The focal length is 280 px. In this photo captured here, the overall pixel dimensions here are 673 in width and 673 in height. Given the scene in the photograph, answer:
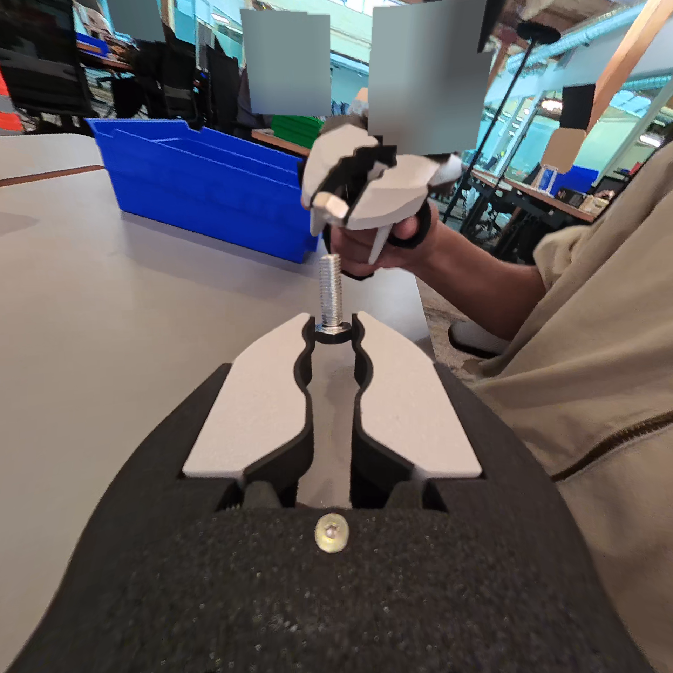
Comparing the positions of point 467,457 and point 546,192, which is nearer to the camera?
point 467,457

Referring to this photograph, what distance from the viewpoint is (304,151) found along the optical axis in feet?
4.943

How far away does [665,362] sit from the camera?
0.204m

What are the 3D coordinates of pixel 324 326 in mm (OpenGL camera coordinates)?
(-5, 4, -127)

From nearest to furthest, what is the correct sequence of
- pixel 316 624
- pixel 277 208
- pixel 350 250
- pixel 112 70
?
pixel 316 624, pixel 350 250, pixel 277 208, pixel 112 70

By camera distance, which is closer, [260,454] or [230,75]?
[260,454]

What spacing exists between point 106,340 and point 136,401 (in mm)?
70

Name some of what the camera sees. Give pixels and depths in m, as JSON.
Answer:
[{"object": "blue bin", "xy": [204, 185], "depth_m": 0.356}, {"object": "silver bolt", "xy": [329, 291], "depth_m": 0.120}, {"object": "grey table", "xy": [109, 291], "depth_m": 0.270}, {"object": "silver hex nut", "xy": [333, 208], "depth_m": 0.131}]

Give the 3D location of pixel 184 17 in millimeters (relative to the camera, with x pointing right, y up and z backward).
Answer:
(-2556, 5350, -4738)

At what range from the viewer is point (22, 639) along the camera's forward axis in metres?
0.111

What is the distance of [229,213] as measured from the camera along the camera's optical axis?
37.8 cm

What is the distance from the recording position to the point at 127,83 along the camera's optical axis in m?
2.797

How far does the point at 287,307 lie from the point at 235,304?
0.057m

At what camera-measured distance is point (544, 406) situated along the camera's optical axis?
0.851 ft

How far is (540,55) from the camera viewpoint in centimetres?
497.0

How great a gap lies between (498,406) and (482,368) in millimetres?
98

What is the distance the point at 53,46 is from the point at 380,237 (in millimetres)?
3039

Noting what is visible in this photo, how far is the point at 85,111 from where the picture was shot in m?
2.103
